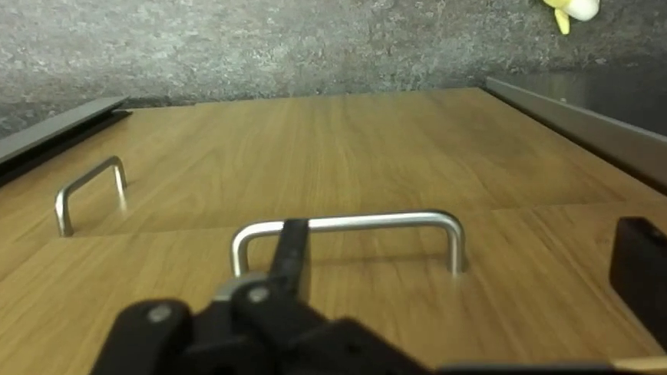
**Along the viewing direction, how far away is the point at (x=47, y=236)?**
Roughly 0.381 m.

**How far does the point at (x=529, y=84) lie from the point of view of this shot?**
Roughly 0.726 m.

**Which of the two, the metal bar handle at pixel (x=387, y=221) or the point at (x=168, y=349), is further from the camera?**
The metal bar handle at pixel (x=387, y=221).

**From where this photo was taken, how far away is the drawer at pixel (x=517, y=304)?**
Roughly 0.234 m.

